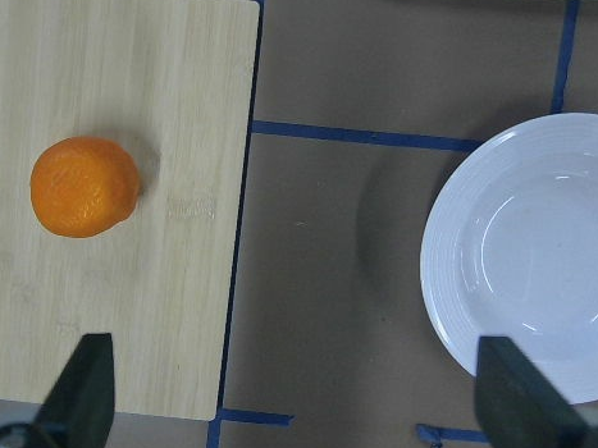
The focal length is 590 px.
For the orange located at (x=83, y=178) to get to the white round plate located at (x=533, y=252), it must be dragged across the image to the right.
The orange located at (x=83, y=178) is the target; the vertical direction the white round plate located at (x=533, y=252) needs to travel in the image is up.
